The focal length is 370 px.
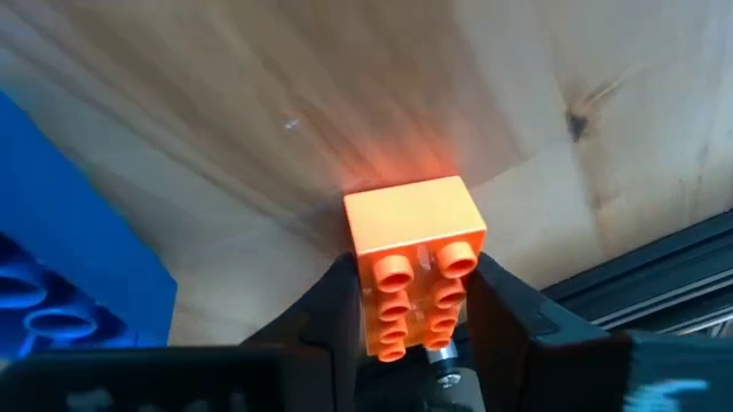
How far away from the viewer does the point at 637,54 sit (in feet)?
0.29

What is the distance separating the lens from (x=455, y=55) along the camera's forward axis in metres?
0.08

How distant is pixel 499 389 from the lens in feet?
0.25

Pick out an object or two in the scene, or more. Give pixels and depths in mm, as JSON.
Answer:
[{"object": "orange block", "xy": [415, 262], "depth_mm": 91}, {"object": "blue block", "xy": [69, 252], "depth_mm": 67}]

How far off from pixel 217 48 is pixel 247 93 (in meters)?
0.01

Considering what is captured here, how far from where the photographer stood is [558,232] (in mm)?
143

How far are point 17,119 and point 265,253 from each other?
0.224 ft

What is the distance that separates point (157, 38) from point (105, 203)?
0.04 metres

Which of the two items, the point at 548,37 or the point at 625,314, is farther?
the point at 625,314

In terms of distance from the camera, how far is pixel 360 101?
0.08m

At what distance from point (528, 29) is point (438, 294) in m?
0.07

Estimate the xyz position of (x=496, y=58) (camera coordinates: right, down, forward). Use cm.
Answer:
(2.7, -3.3, 8.2)

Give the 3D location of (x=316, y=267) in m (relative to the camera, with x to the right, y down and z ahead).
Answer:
(-0.020, 0.021, 0.130)

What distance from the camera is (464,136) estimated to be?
0.321ft

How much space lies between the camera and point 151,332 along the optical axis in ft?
0.28

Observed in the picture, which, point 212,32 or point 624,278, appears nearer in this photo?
point 212,32

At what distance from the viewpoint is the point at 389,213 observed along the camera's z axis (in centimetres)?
9.3

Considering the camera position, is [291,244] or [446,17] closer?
[446,17]
